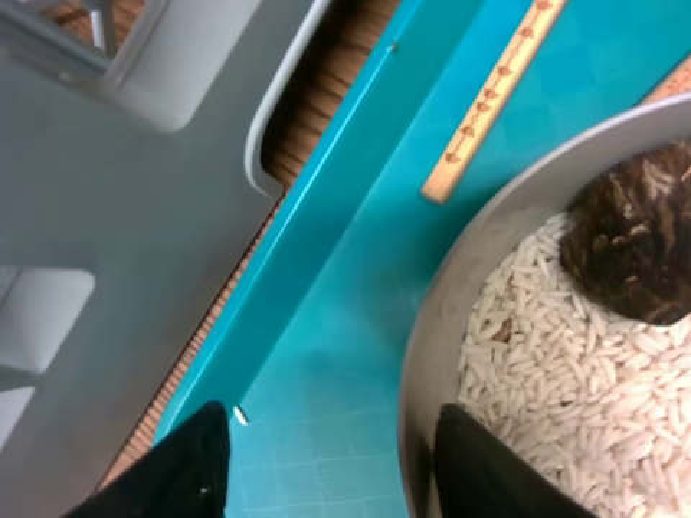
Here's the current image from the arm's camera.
Can you tell if the surface at (670, 35) is closer to the camera than the surface at (220, 497)? Yes or no?
Answer:
no
Looking at this photo, what's the depth of the grey bowl seen at (428, 359), in cm? Round it. Spell it out.
Answer:
ten centimetres
Tell me the distance from the viewpoint to the surface at (531, 371). Report lengths in cm. Round it. Spell it out.
Answer:
eleven centimetres
The surface at (449, 23) — depth, in cm? Round it. Spell it out.
Answer:
thirteen centimetres
I need to know: is the surface at (411, 157) nearer the camera than the surface at (81, 348) is? Yes or no?
Answer:
no
Estimate how far from the lens the surface at (552, 386) is. Report lengths in cm. Round it. Spell it out.
Answer:
eleven centimetres
